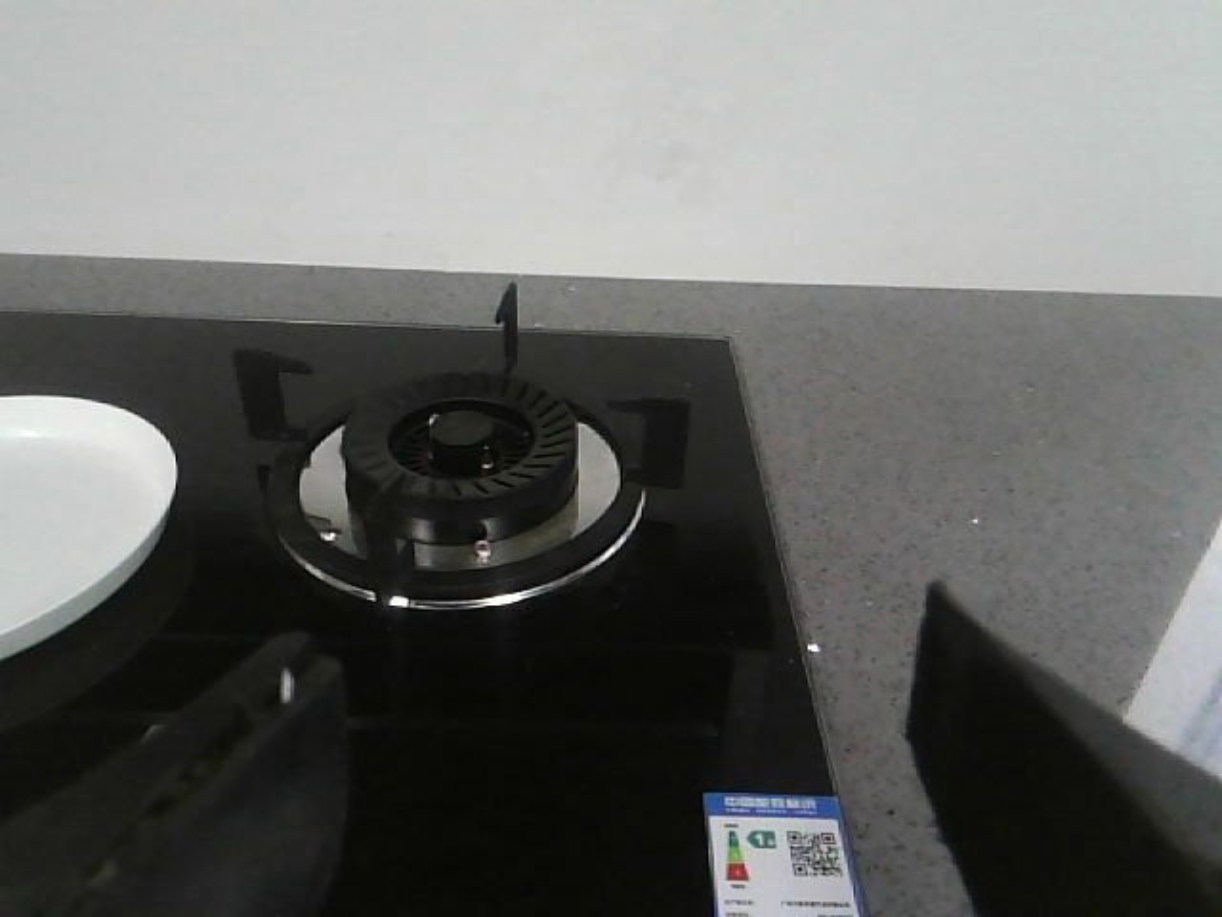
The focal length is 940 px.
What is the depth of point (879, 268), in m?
0.697
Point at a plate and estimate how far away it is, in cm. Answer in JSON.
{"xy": [67, 509], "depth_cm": 41.6}
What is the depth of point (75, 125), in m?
0.634
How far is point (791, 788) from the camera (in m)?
0.323
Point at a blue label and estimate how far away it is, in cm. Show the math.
Pixel: (781, 849)
Edges: (709, 854), (850, 854)
Size in pixels = 850 - 709 = 141 px
Actual size: about 4.5 cm
Depth = focal length * actual size / size in pixels = 940 * 4.5 / 141 = 30.0 cm
